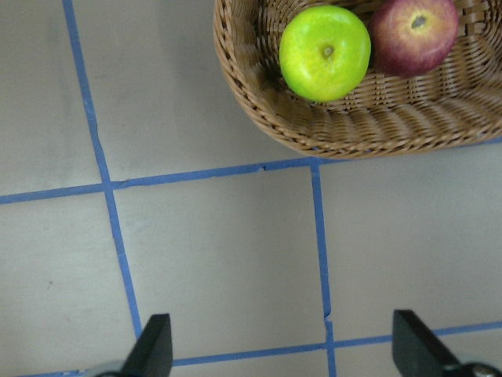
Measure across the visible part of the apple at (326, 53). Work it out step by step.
Physical size ≈ 7.8 cm
Opposite edges: (279, 53), (369, 53)
Size in the image = 369 - 279 = 90 px
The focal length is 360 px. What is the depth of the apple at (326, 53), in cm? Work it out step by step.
Distance from the camera = focal length * physical size / size in the image = 360 * 7.8 / 90 = 31.2 cm
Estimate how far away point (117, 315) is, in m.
0.454
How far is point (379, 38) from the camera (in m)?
0.318
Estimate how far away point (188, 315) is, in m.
0.454
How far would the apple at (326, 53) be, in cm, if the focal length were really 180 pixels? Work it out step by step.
Distance from the camera = focal length * physical size / size in the image = 180 * 7.8 / 90 = 15.6 cm
